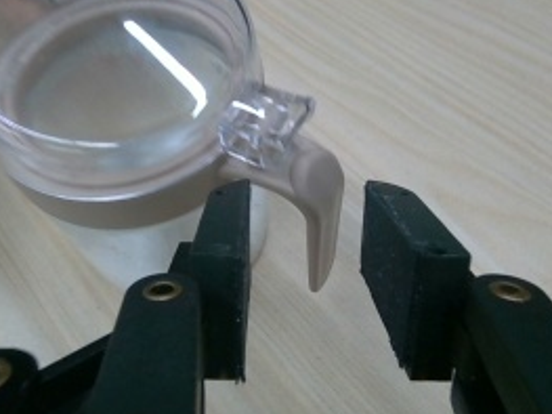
How far is the spot at 548,316 from where the picture was taken? Report lengths in inches.
Answer: Around 2.6 inches.
How far back from the lens is the spot at 334,120? Report lengths in inches.
Answer: Around 9.3 inches.
is the spot at 433,373 further away than 8 inches from cam
(Y/N)
Answer: N.
For the log: distance between the spot at 362,286 and the spot at 351,373? Report lengths in inches.
Answer: Around 1.4 inches.
